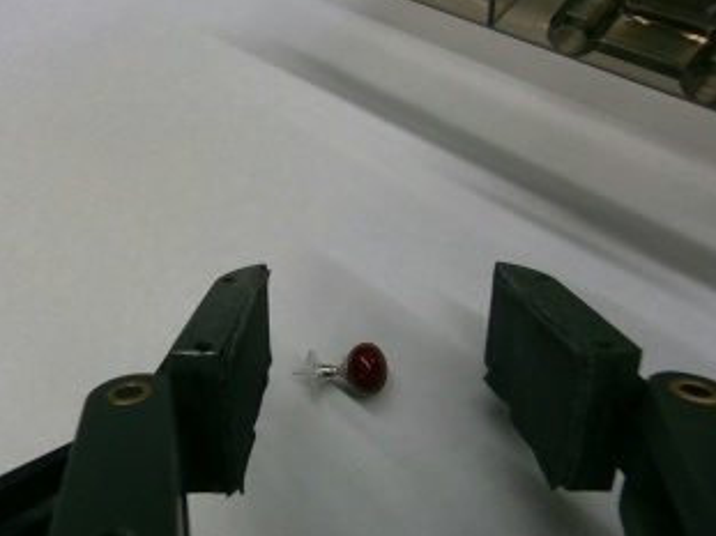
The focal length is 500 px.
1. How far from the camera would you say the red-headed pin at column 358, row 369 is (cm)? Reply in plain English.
The camera's distance to the red-headed pin at column 358, row 369 comes out to 10.9 cm.
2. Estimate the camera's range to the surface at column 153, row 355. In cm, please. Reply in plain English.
The surface at column 153, row 355 is at a depth of 12.3 cm.
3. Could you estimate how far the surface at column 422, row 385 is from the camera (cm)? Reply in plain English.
The surface at column 422, row 385 sits 11.2 cm from the camera.
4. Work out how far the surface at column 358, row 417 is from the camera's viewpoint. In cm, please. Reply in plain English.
The surface at column 358, row 417 is at a depth of 11.0 cm.
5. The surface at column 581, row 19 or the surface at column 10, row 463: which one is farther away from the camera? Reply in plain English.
For the surface at column 581, row 19 versus the surface at column 10, row 463, the deeper object is the surface at column 10, row 463.
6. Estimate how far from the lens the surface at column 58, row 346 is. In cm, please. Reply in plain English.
Relative to the camera, the surface at column 58, row 346 sits at a depth of 12.8 cm.
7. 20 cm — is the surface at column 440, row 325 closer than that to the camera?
yes
